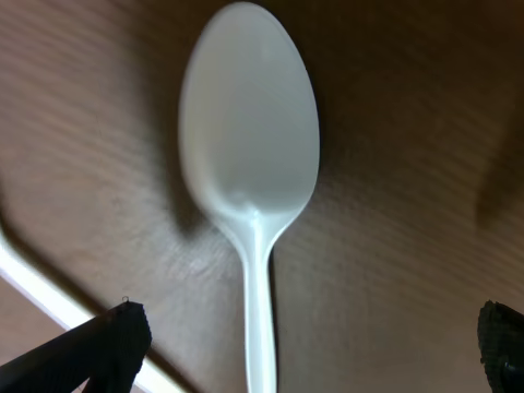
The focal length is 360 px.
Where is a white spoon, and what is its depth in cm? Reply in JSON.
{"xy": [248, 115], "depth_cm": 9.9}
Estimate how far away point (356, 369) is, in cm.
14.7
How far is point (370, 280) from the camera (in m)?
0.126
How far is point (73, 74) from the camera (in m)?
0.095
